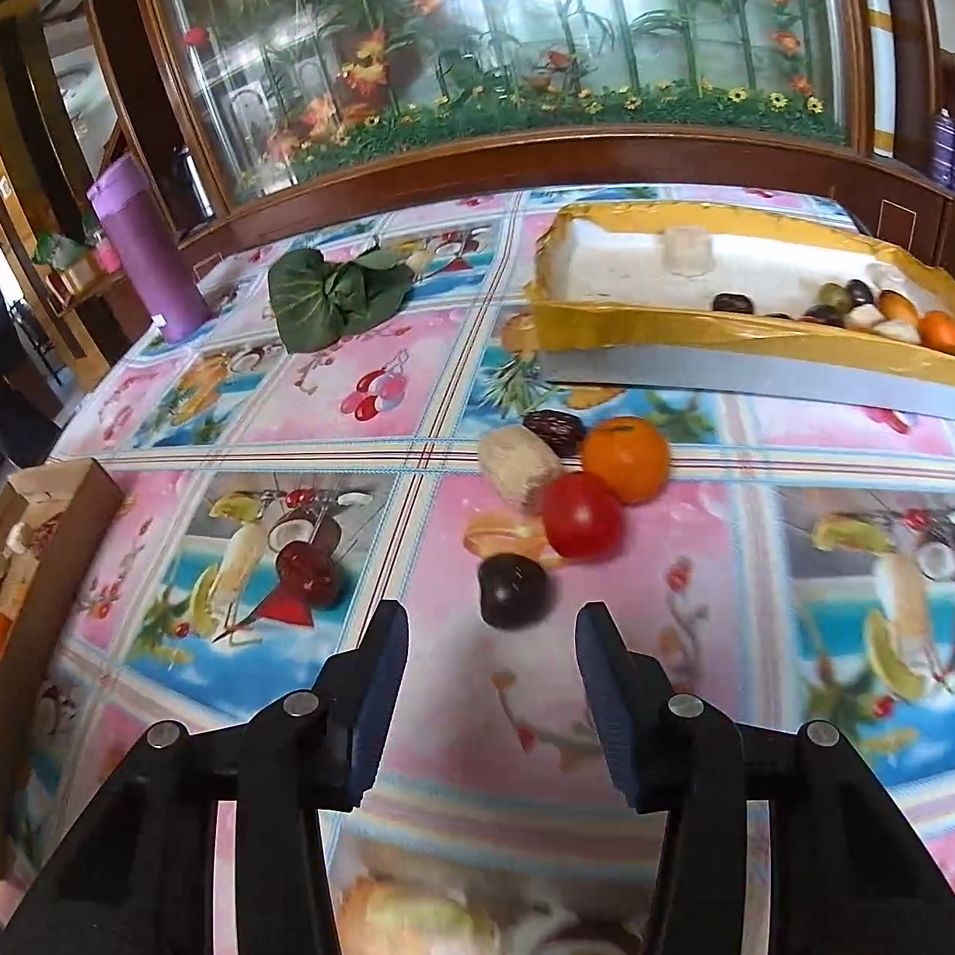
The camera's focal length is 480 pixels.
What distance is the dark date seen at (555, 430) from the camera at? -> The depth is 19.5 centimeters.
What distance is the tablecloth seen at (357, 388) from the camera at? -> The depth is 27.1 centimeters.
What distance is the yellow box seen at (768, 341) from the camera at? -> The depth is 17.5 centimeters.
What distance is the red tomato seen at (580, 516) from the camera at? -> The depth is 15.7 centimeters.
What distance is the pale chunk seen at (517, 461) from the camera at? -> The depth is 17.7 centimeters.
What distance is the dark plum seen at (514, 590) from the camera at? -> The depth is 15.0 centimeters.
